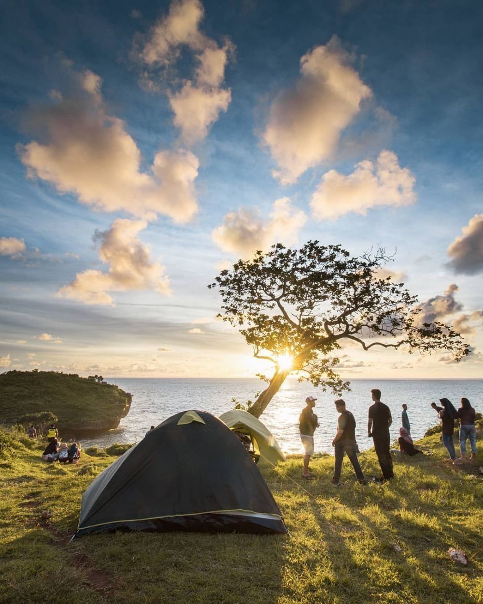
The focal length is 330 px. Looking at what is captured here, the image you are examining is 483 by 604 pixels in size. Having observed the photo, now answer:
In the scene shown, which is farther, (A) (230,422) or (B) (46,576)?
(A) (230,422)

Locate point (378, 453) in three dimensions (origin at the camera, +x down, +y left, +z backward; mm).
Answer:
(5021, -4557, -10812)

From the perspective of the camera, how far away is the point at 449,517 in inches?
308

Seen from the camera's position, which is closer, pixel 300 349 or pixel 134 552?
pixel 134 552

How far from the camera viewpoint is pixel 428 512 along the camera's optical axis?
8.16m

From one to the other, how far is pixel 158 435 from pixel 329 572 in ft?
14.2

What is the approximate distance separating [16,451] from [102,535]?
14945 millimetres

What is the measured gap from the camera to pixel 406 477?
36.3 feet

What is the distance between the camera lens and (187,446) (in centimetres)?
750

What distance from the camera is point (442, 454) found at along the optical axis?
14148mm

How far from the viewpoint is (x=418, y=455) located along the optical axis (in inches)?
570

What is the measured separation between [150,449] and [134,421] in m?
67.7

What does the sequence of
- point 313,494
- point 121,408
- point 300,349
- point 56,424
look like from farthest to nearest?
point 121,408, point 56,424, point 300,349, point 313,494

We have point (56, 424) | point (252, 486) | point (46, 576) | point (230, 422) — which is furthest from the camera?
point (56, 424)

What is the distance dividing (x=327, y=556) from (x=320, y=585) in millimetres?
983

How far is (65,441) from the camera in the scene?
45.9 metres

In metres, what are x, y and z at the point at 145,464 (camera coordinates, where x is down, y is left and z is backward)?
(3.59, 2.12, -7.21)

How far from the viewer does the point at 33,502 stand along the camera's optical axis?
9.09 meters

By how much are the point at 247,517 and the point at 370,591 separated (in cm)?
262

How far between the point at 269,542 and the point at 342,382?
13.8 m

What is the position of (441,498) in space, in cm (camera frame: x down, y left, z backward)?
(542, -552, -901)

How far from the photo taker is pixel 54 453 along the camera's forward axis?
1769 cm

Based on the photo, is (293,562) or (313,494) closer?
(293,562)
